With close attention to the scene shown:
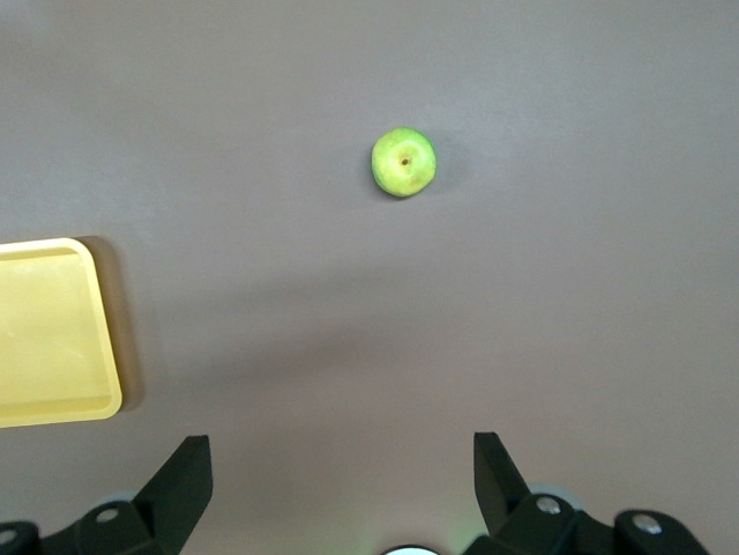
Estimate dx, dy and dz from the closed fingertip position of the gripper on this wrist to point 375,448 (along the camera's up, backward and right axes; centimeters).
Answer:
(-19.0, -49.8, 1.6)

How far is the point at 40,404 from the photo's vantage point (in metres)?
0.663

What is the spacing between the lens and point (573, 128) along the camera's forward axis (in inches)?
22.38

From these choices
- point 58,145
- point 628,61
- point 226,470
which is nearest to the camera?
point 628,61

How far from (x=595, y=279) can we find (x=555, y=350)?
4.39 inches

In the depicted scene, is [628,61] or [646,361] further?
[646,361]

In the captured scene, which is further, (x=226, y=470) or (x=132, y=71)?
(x=226, y=470)

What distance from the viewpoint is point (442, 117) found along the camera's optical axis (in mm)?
574

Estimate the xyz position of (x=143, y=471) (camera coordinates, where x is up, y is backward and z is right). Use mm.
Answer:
(-298, -689, -355)

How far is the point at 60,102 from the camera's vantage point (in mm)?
593

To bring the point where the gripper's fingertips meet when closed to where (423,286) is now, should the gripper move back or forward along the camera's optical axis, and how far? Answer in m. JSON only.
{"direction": "forward", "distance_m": 0.451}

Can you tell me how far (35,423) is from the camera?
2.130 ft

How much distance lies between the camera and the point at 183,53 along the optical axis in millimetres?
575

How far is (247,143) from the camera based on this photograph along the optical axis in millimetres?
592

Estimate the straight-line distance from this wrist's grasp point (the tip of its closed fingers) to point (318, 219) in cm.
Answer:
46.8

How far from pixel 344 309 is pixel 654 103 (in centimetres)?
47.9

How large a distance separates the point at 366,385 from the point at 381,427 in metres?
0.068

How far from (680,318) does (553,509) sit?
2.068 ft

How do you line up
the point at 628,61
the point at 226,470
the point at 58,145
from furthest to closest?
1. the point at 226,470
2. the point at 58,145
3. the point at 628,61

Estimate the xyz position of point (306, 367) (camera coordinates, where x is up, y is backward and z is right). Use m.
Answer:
(-0.126, -0.644, -0.095)

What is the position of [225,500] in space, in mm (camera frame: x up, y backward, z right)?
(-343, -690, -228)

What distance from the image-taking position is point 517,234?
59.6cm

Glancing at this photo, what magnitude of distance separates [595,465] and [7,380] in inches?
34.54

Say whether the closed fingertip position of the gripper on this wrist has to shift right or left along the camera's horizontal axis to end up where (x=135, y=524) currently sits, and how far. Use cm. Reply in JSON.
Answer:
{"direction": "left", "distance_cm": 4.3}

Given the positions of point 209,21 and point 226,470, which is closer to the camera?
point 209,21

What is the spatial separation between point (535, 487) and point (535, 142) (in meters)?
0.494

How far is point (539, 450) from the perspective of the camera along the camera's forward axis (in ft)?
2.131
